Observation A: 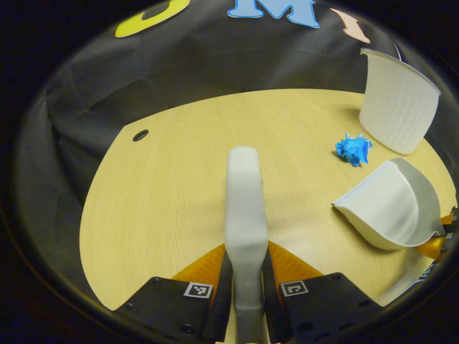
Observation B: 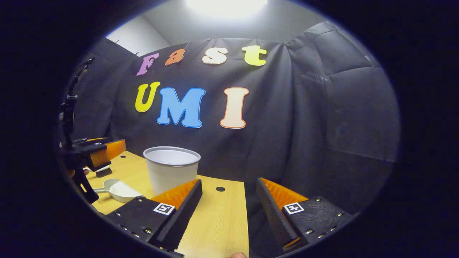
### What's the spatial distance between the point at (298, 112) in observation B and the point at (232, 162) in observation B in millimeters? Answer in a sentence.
That's roughly 567mm.

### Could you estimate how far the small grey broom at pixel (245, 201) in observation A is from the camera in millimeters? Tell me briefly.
Estimated at 129mm.

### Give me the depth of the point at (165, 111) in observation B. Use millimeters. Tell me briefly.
About 770mm.

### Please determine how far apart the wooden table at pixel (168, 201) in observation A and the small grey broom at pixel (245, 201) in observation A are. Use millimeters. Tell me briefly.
Around 167mm, point to point.

